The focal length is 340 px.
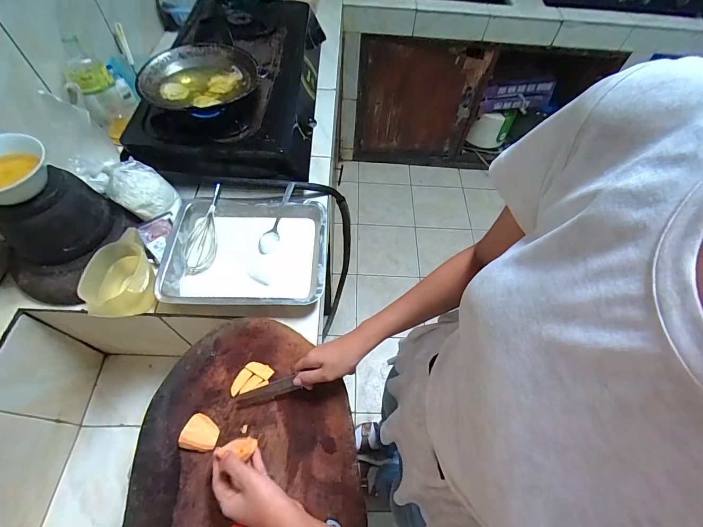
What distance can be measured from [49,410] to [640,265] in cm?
94.3

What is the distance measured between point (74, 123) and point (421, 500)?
87.1cm

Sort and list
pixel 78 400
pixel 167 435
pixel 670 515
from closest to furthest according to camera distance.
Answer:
pixel 670 515
pixel 167 435
pixel 78 400

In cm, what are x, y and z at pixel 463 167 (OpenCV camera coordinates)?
(65.1, -55.8, 195.6)

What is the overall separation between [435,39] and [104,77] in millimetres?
1233

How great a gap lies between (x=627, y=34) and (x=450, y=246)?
1.115 m

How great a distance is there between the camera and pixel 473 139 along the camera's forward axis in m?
1.867

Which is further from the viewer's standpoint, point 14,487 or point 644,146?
point 14,487

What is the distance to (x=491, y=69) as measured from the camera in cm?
151.7

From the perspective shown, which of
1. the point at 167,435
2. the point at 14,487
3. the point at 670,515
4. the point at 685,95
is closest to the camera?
the point at 670,515

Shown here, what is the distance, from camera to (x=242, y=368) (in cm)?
54.2

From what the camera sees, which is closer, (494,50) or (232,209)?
(232,209)

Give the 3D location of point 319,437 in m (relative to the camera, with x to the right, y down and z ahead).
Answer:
(-0.047, 0.258, 0.497)

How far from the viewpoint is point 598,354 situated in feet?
0.586

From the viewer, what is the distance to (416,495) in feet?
1.309

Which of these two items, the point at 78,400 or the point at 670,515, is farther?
the point at 78,400

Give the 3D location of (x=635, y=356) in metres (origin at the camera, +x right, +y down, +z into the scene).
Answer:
(0.139, 0.045, 0.163)

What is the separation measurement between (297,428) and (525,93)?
1879mm

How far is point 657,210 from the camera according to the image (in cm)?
17.7

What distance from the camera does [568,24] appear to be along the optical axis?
1322 millimetres

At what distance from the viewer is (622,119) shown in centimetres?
20.2

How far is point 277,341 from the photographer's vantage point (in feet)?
1.870

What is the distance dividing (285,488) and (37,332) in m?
0.560
